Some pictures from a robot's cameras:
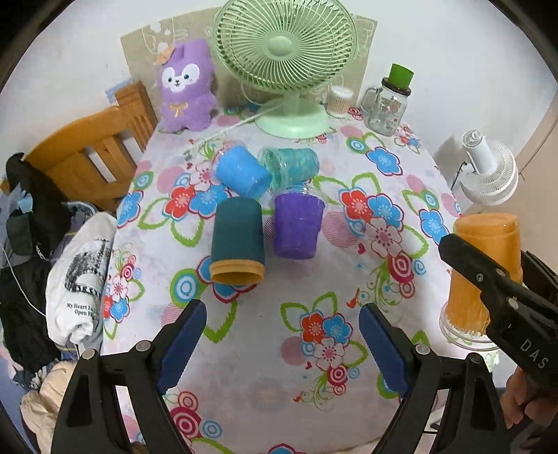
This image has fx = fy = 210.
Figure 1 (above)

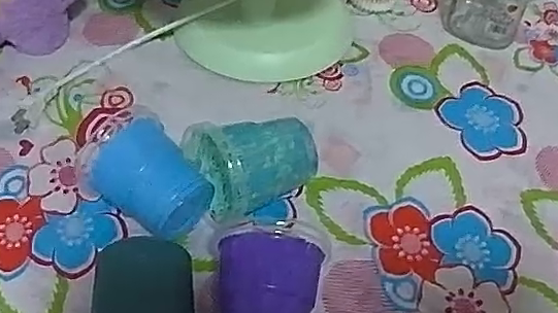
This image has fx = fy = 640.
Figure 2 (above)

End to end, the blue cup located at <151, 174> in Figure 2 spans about 0.09m.
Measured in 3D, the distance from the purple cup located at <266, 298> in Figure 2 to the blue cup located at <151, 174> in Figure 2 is 0.12m.
